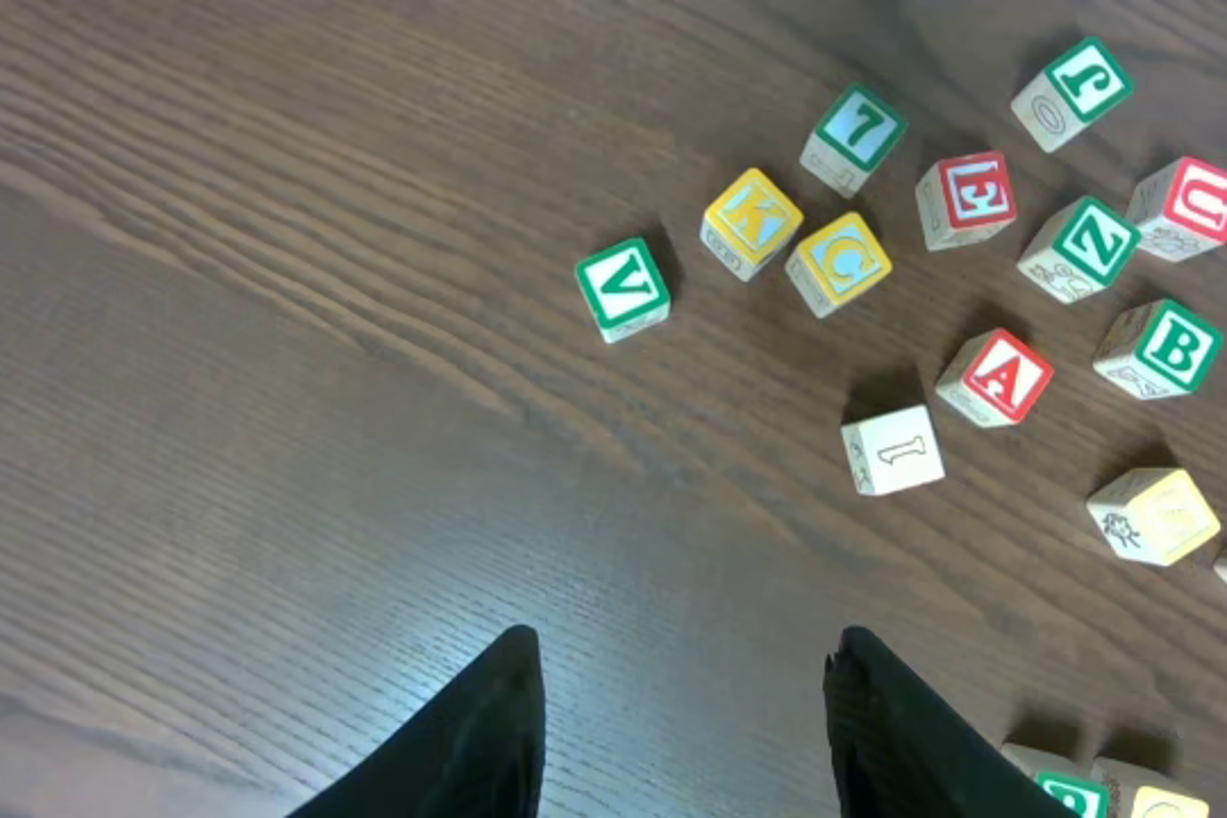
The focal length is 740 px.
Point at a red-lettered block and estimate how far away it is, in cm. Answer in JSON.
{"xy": [996, 378], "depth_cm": 29.8}
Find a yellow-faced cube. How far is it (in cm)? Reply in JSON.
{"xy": [753, 216], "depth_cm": 30.0}
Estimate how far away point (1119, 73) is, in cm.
31.1
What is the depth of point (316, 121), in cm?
32.7
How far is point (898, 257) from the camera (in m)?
0.33
